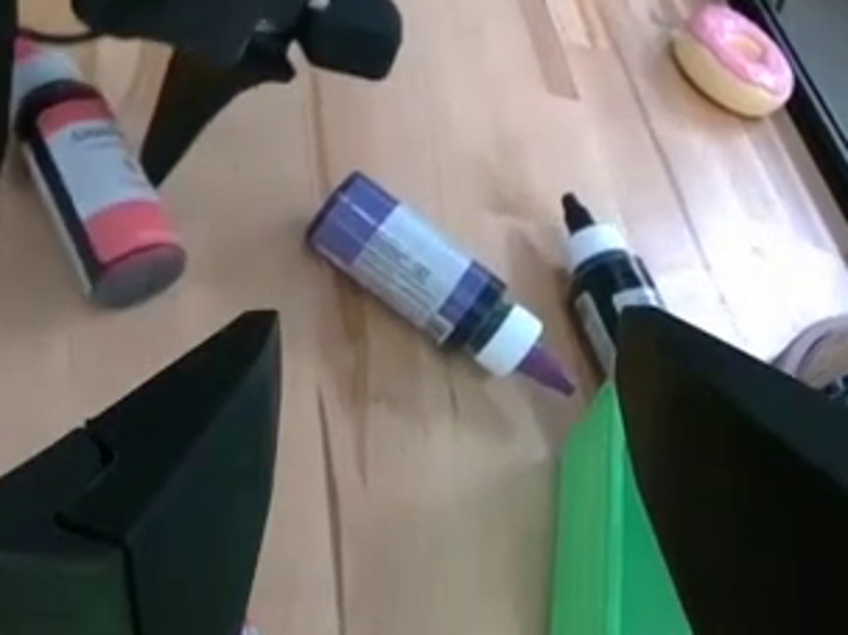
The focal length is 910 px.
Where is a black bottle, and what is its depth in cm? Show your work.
Pixel: (617, 278)
Opposite edges: (570, 294), (637, 260)
Span in pixels = sqrt((637 - 570)**2 + (294 - 260)**2) = 75 px
Real span ~ 3.3 cm
Distance from the camera = focal length * real span / span in pixels = 910 * 3.3 / 75 = 40.0 cm
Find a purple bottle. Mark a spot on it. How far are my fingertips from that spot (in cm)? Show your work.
Where the fingertips would meet: pixel (475, 357), depth ~ 10.9 cm
Purple bottle: pixel (432, 278), depth ~ 34.6 cm
Ahead = object depth - fingertip depth = 34.6 - 10.9 = 23.7 cm
Right of the fingertips ~ 0.7 cm
Down from the fingertips ~ 1.0 cm
Total distance = sqrt(ahead**2 + right**2 + down**2) = sqrt(23.7**2 + 0.7**2 + 1.0**2) = 23.7 cm
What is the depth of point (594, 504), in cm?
30.7
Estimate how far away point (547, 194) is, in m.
0.455
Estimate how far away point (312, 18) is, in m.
0.309
